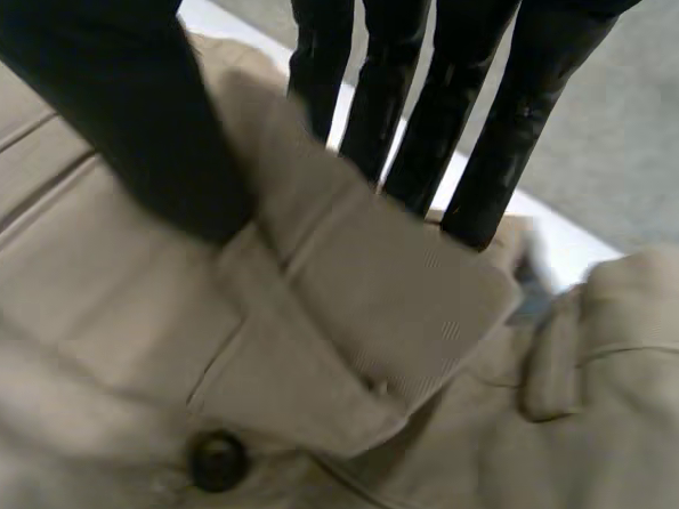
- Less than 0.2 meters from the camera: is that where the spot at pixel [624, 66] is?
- no
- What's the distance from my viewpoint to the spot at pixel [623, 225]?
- approximately 50.1 centimeters
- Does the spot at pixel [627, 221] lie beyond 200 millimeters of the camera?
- yes
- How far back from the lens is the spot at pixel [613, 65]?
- approximately 45.7 centimeters
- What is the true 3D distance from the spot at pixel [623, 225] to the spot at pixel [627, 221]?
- approximately 0.5 centimeters
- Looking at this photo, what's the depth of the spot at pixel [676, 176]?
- approximately 46.3 centimeters
